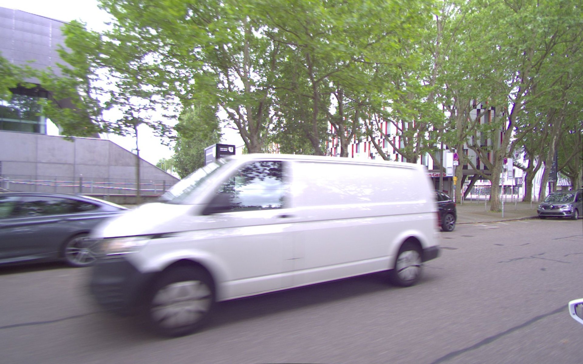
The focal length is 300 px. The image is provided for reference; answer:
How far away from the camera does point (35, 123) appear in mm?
28224

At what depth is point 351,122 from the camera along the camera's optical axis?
2216 centimetres

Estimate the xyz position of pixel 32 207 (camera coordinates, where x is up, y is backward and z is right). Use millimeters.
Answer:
(-462, -6081, -5319)

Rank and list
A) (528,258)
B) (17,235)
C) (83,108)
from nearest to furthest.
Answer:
(17,235), (528,258), (83,108)

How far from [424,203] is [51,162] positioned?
34.9 m

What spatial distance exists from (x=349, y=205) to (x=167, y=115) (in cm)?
1430

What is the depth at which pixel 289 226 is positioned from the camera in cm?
363

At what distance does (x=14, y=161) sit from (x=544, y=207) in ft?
138

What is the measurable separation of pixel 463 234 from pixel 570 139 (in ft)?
169

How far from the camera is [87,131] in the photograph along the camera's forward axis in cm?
1672

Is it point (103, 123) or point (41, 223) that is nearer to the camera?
point (41, 223)

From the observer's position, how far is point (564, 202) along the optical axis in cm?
1813

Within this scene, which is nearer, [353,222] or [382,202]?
[353,222]

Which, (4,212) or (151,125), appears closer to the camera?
(4,212)

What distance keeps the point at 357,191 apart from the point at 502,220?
48.8ft

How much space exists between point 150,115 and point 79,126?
401 cm

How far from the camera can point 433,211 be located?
508 centimetres

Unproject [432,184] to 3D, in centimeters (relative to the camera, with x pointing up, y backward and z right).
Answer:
(0, -519, 241)

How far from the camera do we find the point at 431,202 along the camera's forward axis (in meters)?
5.07

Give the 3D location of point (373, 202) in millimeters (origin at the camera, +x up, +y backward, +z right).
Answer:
(-263, -4375, 1165)

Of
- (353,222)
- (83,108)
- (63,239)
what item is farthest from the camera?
(83,108)

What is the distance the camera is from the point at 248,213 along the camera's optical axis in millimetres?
3421

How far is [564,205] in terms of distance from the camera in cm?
1807
